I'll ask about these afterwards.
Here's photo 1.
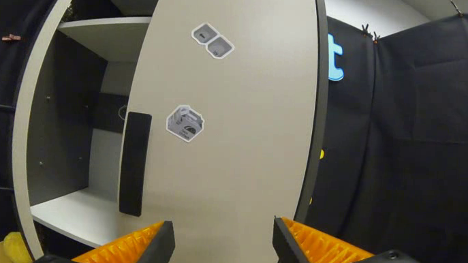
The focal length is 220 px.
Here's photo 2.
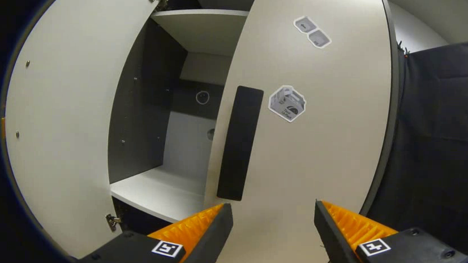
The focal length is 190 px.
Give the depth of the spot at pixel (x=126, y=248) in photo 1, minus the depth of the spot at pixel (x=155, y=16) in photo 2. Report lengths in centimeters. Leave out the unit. -20
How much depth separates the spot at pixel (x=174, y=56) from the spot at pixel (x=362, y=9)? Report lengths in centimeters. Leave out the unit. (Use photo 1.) 77
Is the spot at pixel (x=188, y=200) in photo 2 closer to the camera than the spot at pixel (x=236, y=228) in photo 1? no
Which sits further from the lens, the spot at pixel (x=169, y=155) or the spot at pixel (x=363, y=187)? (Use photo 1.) spot at pixel (x=363, y=187)
